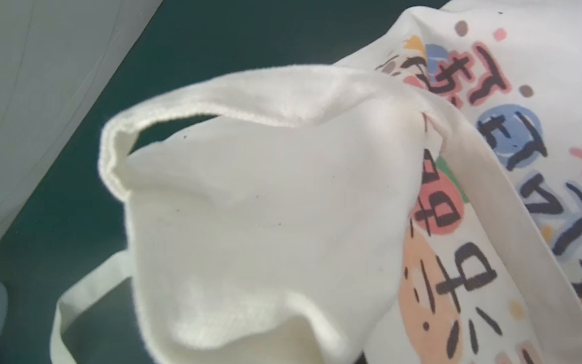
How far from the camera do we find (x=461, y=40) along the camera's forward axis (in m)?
0.241

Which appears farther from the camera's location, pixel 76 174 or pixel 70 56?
pixel 70 56

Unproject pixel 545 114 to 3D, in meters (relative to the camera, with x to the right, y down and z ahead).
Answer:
(0.169, -0.042, 0.208)

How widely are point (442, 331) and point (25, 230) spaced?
18.33 inches

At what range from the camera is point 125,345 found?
303 mm

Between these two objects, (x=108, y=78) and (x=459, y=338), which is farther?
(x=108, y=78)

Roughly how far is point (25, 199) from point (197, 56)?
0.291 metres

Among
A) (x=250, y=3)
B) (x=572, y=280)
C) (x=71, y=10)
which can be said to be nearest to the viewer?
(x=572, y=280)

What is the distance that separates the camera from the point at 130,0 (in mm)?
510

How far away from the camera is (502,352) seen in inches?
7.09

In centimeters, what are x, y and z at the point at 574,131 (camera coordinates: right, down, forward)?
(18.2, -3.1, 20.0)

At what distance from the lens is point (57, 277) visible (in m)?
0.376

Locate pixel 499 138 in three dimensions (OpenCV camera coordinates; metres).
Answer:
(0.138, -0.027, 0.212)

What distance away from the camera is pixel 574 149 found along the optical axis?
7.78 inches

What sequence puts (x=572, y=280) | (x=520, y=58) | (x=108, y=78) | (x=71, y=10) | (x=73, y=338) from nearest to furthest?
(x=572, y=280), (x=520, y=58), (x=73, y=338), (x=71, y=10), (x=108, y=78)

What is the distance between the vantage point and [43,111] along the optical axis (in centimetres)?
47.6

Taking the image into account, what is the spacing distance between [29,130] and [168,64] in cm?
19.5

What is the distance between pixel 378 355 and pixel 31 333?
343 millimetres

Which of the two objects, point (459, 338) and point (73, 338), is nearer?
point (459, 338)

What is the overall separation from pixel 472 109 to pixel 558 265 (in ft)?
0.336

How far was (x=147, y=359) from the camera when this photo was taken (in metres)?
0.286

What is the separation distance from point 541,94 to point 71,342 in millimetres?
425

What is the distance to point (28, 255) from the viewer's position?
413mm
